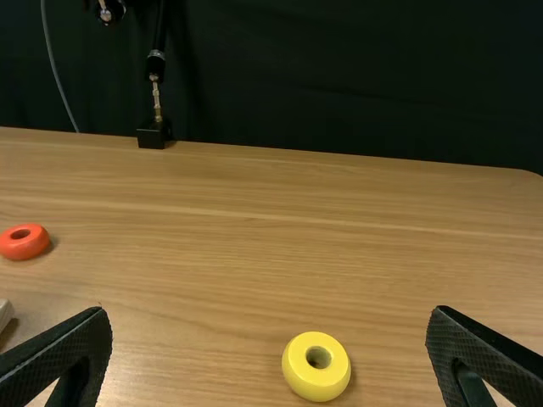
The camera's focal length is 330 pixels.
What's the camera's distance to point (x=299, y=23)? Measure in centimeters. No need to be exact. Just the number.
60
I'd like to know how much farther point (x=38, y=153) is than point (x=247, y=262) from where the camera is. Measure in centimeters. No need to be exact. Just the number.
19
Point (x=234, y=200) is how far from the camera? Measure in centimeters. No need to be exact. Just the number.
45
